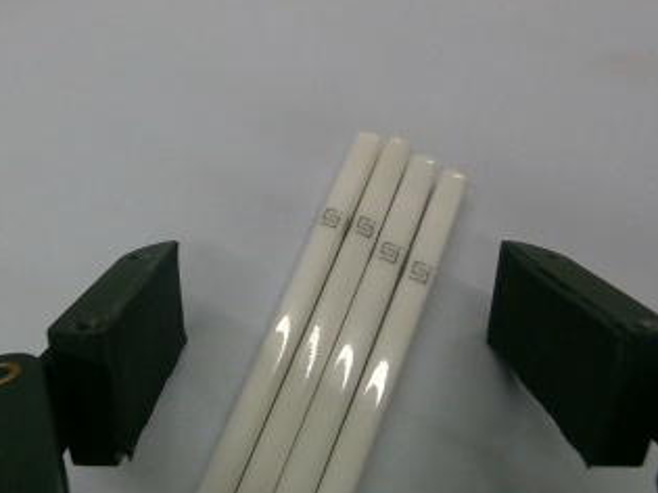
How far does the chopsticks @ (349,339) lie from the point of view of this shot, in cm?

9.7 centimetres

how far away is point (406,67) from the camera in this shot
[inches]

5.8 inches

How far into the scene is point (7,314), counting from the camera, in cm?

10.2 centimetres

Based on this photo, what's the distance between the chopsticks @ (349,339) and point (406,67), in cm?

9.3 centimetres

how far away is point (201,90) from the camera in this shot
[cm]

13.8 centimetres

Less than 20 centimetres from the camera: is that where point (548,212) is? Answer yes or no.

yes

